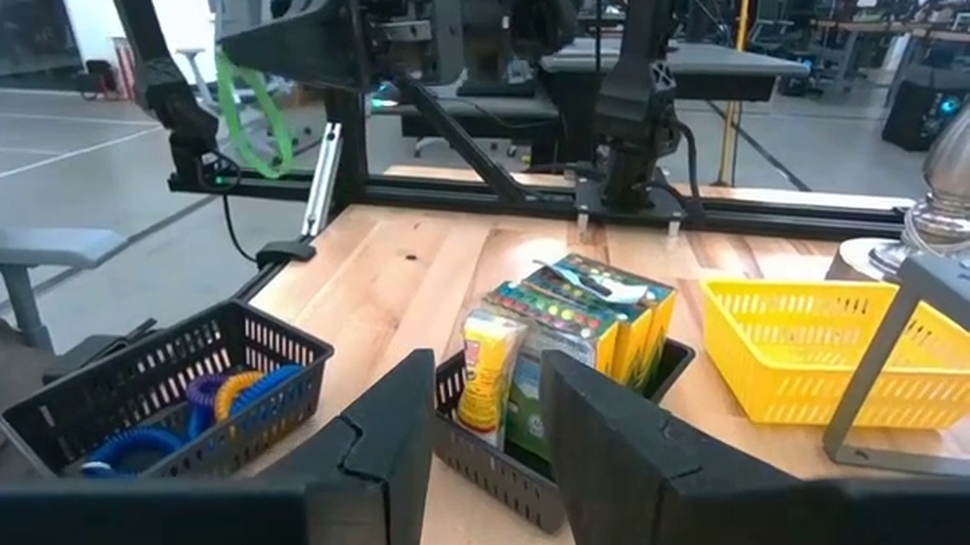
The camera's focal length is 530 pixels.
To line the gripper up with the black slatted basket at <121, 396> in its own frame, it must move 13.4 cm down.
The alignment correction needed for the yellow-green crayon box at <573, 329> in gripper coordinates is 5.7 cm right and 6.6 cm down.
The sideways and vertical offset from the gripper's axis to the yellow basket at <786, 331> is 26.3 cm right and 13.1 cm down.
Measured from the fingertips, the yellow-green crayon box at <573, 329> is 17.6 cm away.
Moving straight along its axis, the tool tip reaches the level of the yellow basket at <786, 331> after 28.1 cm.
